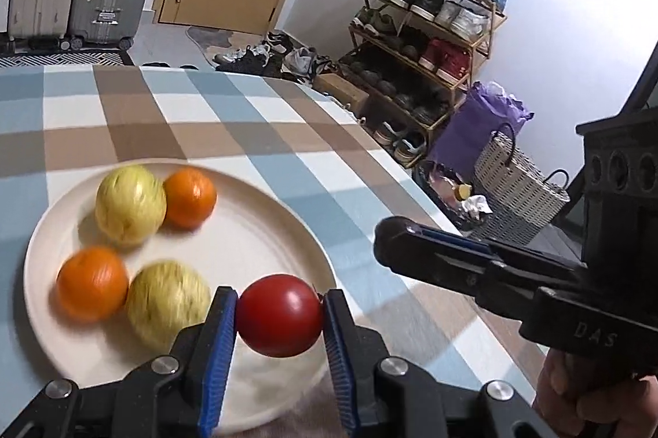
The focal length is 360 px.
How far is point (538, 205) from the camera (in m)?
1.094
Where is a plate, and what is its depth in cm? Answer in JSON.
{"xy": [289, 225], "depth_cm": 32.4}
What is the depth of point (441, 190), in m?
1.001
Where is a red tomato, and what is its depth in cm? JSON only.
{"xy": [281, 315], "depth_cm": 11.3}
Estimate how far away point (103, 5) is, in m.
1.601
